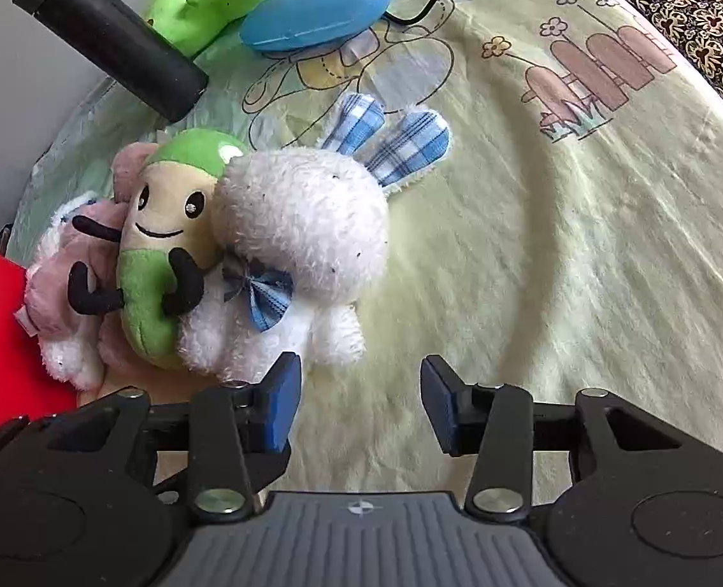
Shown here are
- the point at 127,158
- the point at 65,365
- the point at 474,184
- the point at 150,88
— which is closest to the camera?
the point at 474,184

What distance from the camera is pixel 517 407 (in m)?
0.087

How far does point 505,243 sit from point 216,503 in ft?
0.536

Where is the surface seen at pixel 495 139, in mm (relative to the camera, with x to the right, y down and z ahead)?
(64, -73, 213)

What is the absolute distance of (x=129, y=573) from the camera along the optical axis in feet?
0.139

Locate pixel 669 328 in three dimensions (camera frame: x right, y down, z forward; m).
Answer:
(0.110, 0.015, 0.146)

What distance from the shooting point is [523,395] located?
9.3cm

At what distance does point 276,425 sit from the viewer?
0.099 metres

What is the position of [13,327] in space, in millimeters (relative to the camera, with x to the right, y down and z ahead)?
(-261, 33, 289)

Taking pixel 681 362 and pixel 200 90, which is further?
pixel 200 90

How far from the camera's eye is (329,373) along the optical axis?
0.705ft

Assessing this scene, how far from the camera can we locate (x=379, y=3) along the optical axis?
0.274 meters

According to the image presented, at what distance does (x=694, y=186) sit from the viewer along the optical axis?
15.5cm

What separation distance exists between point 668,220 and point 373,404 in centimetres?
14.2

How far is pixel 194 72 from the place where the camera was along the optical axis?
0.374 metres

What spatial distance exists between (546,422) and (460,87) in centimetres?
20.1

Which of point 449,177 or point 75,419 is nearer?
point 75,419

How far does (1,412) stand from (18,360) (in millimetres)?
47

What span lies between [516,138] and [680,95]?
8.5 centimetres

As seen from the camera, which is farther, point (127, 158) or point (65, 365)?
point (127, 158)

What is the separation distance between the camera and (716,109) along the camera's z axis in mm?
157

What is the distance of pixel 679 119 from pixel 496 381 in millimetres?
140

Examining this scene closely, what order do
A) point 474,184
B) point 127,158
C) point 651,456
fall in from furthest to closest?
point 127,158, point 474,184, point 651,456
